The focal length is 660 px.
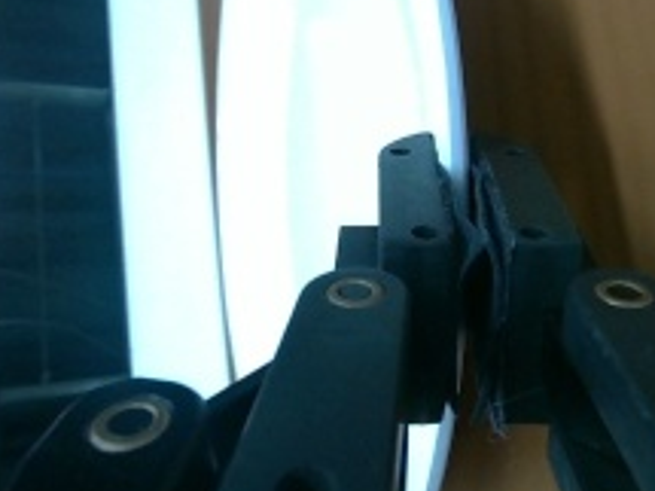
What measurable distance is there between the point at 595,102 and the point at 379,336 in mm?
87

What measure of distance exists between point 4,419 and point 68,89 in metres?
0.767

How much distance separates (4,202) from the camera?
1596 mm

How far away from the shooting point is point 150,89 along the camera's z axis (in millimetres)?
442

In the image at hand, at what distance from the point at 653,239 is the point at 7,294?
1640 millimetres

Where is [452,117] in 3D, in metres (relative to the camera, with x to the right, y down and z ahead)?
(0.020, -0.020, 0.102)

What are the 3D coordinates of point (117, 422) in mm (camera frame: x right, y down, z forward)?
(-20, 17, 66)

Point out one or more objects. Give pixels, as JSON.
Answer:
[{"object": "plate", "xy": [327, 83]}]

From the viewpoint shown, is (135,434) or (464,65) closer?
(135,434)

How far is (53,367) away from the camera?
5.169 ft

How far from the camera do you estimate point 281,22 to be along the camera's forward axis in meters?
0.241

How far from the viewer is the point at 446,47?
100 mm

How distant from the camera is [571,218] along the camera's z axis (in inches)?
3.39

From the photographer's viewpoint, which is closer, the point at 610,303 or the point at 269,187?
the point at 610,303

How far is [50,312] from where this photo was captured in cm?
159.7

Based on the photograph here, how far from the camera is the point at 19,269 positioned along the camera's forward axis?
1.589 metres

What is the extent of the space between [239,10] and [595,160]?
0.159 m

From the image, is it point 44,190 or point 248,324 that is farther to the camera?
point 44,190
